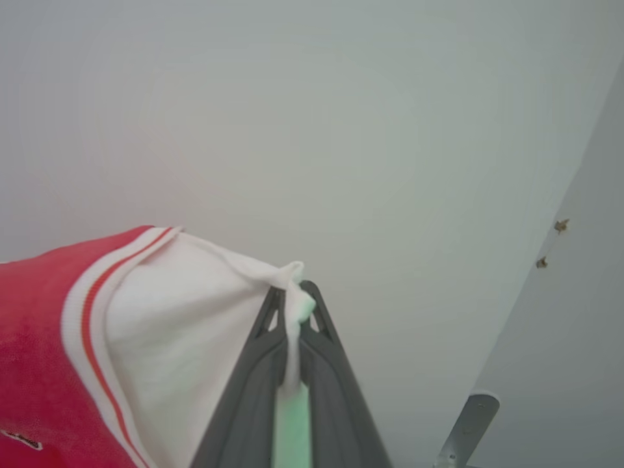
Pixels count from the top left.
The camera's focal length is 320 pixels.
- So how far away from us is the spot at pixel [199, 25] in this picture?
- ~15.3 centimetres
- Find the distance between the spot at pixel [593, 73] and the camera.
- ~15.4 centimetres
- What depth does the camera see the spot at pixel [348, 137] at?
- ~17.9 centimetres
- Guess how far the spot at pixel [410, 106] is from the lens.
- ~16.8 centimetres
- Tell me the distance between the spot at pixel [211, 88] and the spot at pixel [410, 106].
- ~10.7 centimetres
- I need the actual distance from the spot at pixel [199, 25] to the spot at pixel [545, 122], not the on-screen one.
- ~18.1 centimetres
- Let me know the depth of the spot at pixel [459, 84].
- ~16.1 centimetres
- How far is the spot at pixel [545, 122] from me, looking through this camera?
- ~16.7 centimetres
